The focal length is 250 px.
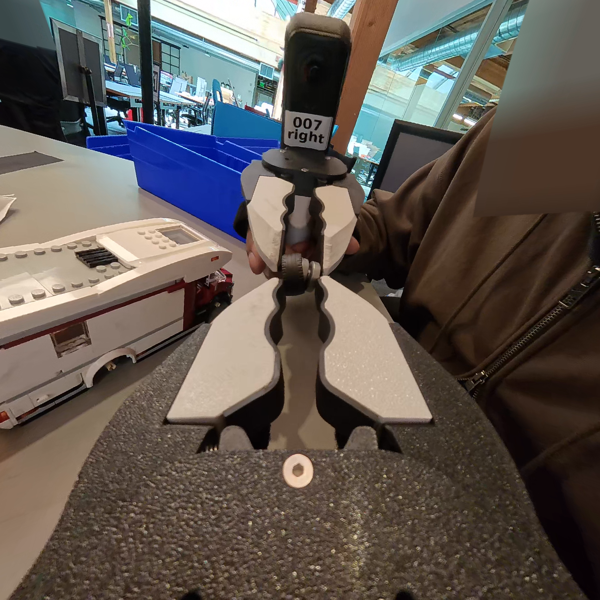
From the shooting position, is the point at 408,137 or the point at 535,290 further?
the point at 408,137

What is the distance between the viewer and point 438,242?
33.1 centimetres

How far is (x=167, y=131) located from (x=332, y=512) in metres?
0.62

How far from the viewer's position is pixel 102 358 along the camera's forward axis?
0.538ft

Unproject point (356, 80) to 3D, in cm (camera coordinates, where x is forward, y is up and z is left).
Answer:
(142.8, 124.3, -32.2)

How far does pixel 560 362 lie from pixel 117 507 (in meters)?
0.27

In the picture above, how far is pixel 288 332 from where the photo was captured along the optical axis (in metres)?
0.27

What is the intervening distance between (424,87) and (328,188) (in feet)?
16.92

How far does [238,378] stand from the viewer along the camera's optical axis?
7.3 cm

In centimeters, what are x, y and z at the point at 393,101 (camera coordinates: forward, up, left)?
(408.2, 322.0, -151.8)

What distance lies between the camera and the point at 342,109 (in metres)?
1.48

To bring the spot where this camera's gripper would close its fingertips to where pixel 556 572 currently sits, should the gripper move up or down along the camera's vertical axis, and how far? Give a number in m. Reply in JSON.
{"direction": "down", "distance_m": 0.054}

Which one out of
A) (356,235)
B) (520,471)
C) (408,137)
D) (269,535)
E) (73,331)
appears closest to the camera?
(269,535)

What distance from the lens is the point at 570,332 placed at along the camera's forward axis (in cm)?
18.9

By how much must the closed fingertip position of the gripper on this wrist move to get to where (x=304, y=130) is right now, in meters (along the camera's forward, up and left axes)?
(0.071, 0.135, -0.004)

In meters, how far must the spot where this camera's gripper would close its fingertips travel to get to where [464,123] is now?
5.03

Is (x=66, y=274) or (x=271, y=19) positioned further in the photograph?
(x=271, y=19)

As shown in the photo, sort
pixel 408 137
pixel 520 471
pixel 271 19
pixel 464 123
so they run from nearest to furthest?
1. pixel 520 471
2. pixel 408 137
3. pixel 464 123
4. pixel 271 19

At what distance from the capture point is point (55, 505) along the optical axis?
0.401 ft

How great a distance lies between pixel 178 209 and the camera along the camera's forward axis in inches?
17.53

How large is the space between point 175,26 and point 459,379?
7284 millimetres

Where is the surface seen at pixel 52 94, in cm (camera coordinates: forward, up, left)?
(142.8, 116.4, 140.5)

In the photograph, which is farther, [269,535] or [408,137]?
[408,137]

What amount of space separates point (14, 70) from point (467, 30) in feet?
14.23

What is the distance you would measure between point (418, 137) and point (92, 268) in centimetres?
82.5

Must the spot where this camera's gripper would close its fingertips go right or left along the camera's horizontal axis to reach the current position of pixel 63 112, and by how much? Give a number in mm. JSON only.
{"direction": "left", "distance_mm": 1514}

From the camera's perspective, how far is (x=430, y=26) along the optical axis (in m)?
2.95
